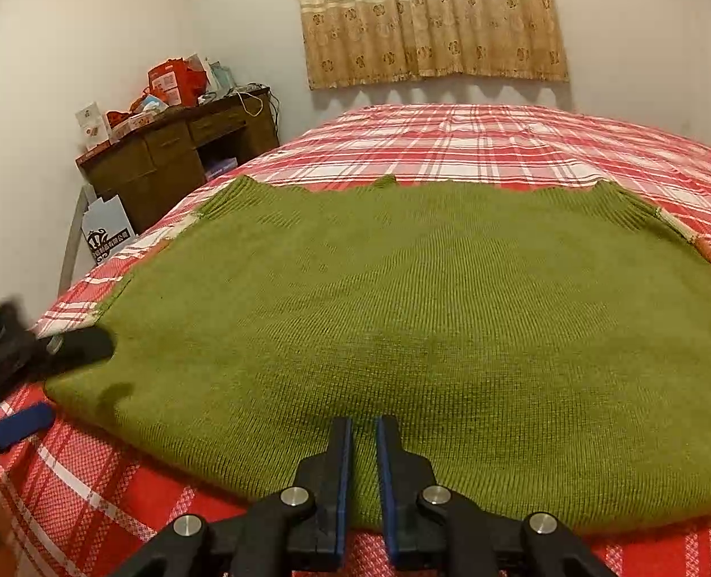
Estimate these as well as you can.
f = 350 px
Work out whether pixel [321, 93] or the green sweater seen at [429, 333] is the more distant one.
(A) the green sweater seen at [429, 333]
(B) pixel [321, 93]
B

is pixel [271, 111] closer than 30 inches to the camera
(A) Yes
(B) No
B

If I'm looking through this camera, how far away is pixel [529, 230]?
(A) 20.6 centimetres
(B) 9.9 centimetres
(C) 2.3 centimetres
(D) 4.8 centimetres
A

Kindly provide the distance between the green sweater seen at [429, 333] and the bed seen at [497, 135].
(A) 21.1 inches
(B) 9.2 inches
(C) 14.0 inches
A

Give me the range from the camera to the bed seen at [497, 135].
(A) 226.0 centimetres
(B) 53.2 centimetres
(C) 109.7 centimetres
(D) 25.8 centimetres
B

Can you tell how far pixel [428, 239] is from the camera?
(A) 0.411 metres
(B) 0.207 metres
B

